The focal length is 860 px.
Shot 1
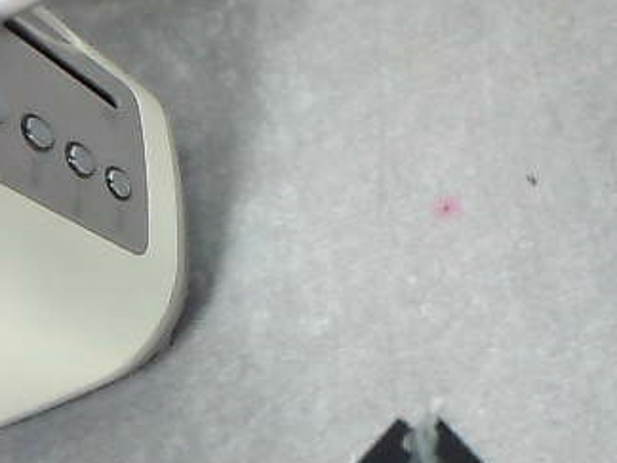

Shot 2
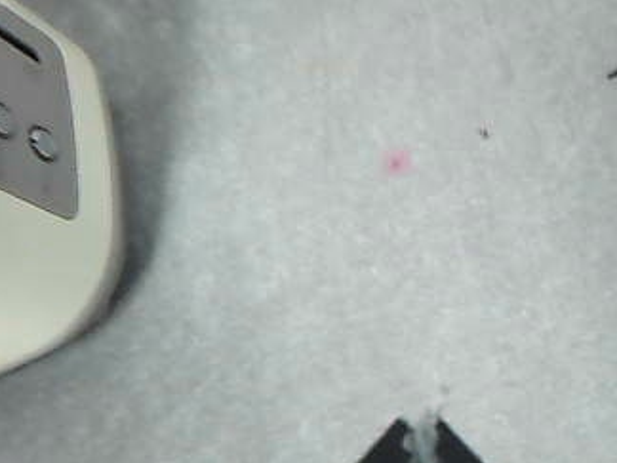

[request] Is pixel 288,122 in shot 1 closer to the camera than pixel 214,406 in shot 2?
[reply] No.
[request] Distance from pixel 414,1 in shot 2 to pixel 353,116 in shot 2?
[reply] Roughly 55 millimetres.
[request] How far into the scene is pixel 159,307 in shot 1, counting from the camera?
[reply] Roughly 361 millimetres.
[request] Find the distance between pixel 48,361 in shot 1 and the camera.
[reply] Roughly 348 millimetres.
